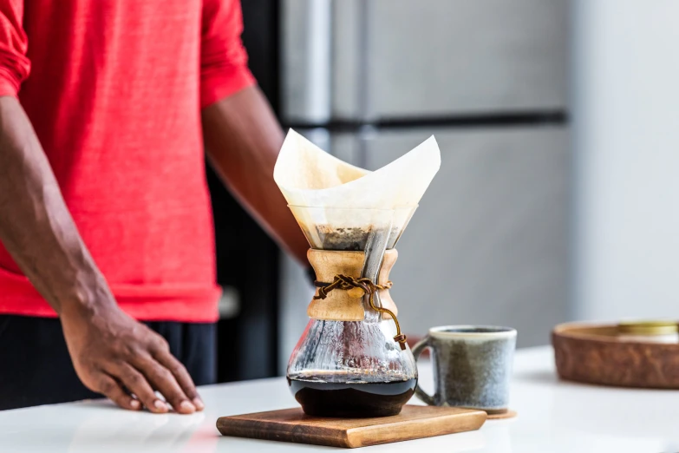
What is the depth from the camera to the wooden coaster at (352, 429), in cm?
191.1
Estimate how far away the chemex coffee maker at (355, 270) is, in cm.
191.9
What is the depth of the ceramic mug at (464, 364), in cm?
208.5
